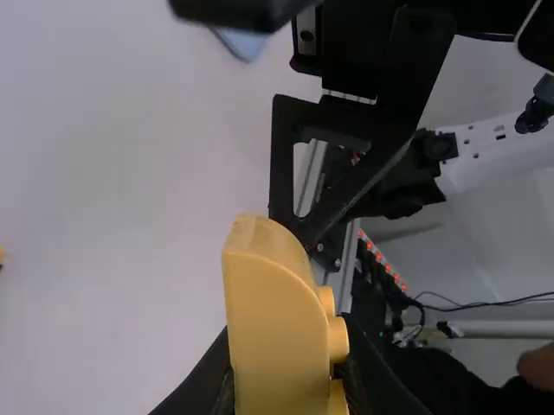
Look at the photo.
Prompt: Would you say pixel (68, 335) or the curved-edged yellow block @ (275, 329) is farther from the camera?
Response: I think pixel (68, 335).

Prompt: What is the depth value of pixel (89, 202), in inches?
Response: 11.0 inches or so.

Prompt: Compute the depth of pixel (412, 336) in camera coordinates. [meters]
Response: The depth is 0.681 meters.

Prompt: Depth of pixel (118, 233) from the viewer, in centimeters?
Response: I'd say 29.2 centimeters.

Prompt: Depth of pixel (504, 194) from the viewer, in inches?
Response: Pixel (504, 194) sits about 40.6 inches away.

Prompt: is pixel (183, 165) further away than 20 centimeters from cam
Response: yes

